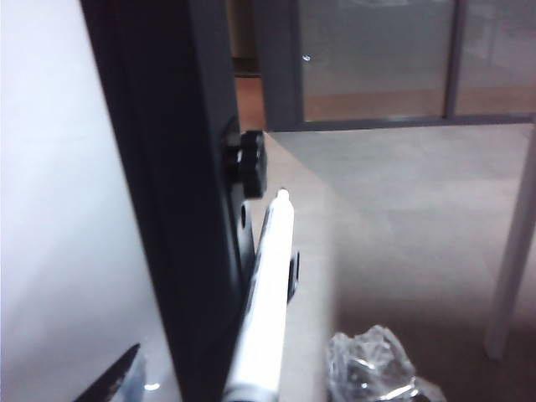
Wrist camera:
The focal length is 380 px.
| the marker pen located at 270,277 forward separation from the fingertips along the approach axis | 0.04 metres |
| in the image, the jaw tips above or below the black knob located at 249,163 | Below |
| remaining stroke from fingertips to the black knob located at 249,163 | 0.04 metres |
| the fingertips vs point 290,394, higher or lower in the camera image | Higher |
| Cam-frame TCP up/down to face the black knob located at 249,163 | Up |
